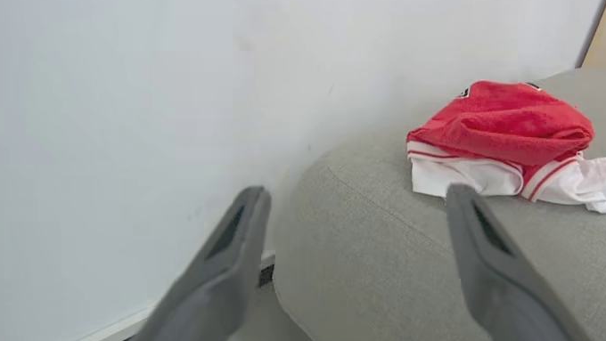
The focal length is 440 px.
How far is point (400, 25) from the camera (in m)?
0.734
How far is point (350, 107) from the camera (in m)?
0.743
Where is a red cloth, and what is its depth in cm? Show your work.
Pixel: (507, 122)
Endpoints: (441, 110), (592, 138)
Size in the image = sqrt((592 - 441)**2 + (138 - 110)**2) = 154 px
Physical size ~ 15.7 cm
Distance = focal length * physical size / size in the image = 440 * 15.7 / 154 = 44.9 cm
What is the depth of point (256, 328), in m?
0.683
